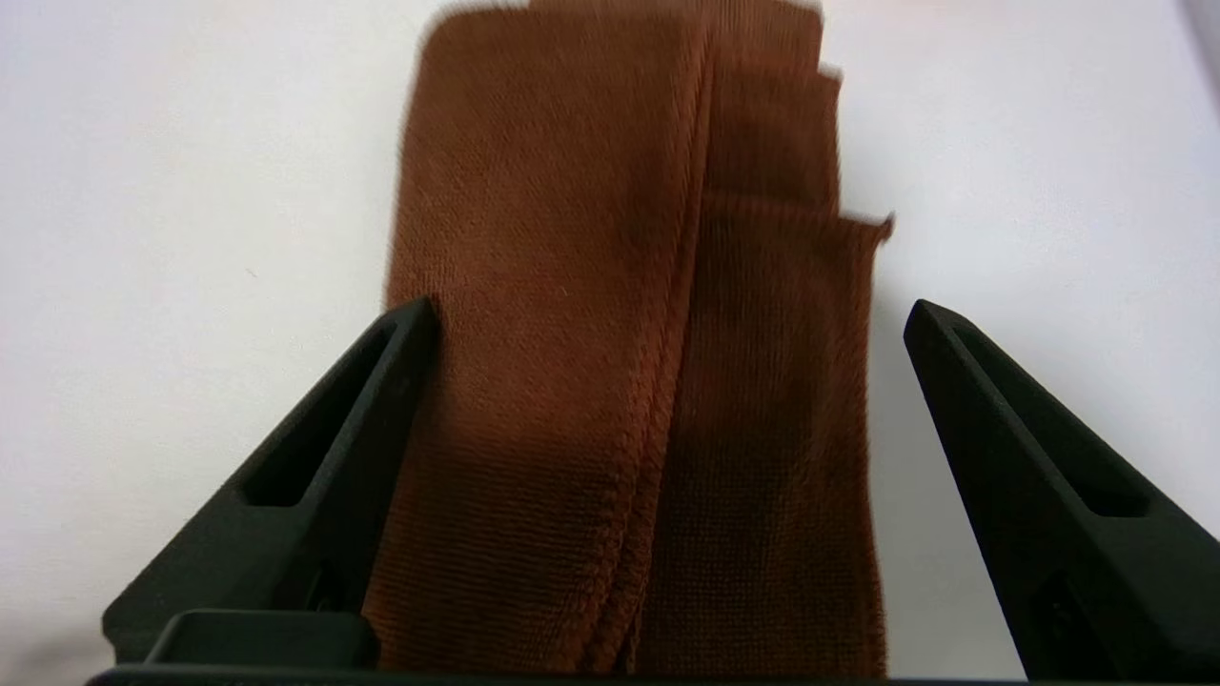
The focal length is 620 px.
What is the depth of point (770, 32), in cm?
13.7
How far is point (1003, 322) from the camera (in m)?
0.186
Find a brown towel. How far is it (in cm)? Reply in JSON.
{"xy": [629, 530], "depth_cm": 10.2}
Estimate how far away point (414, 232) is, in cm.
12.6
